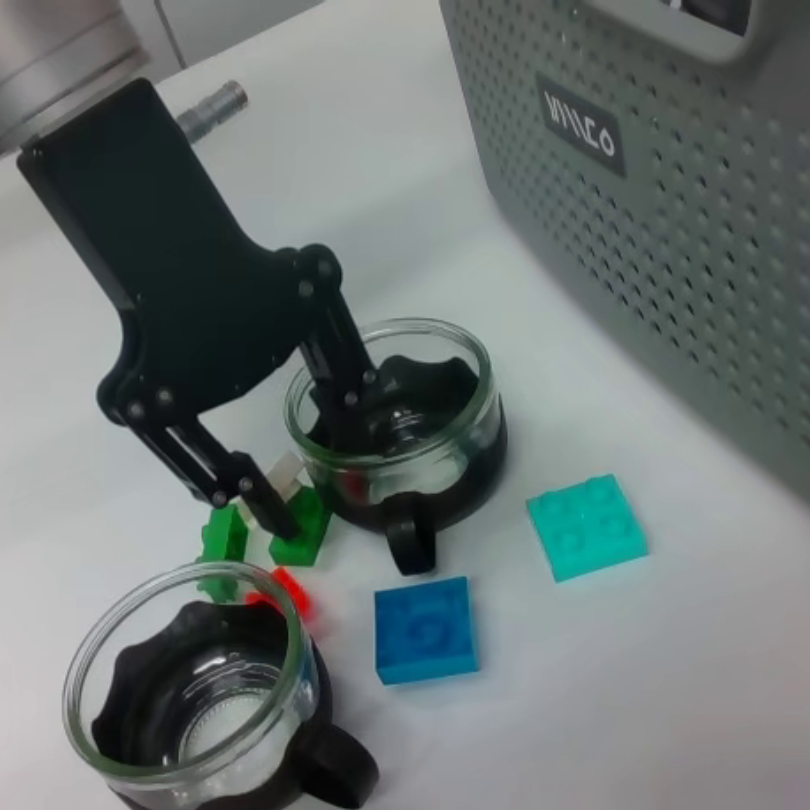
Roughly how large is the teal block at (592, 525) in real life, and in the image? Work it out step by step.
Physical span ≈ 3.1 cm
Opposite edges: (542, 541), (631, 513)
Apparent span = √((631 − 542)² + (541 − 513)²) = 93 px
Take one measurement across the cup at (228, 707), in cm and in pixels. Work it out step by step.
Physical span ≈ 7.0 cm
Opposite edges: (100, 772), (321, 660)
Apparent span = √((321 − 100)² + (772 − 660)²) = 248 px
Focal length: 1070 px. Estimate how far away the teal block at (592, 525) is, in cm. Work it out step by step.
Depth = focal length × physical span / apparent span = 1070 × 3.1 / 93 = 35.7 cm
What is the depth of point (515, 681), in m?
0.339
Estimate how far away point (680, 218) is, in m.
0.326
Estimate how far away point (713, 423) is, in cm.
37.6
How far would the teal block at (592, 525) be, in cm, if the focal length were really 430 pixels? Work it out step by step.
Depth = focal length × physical span / apparent span = 430 × 3.1 / 93 = 14.3 cm
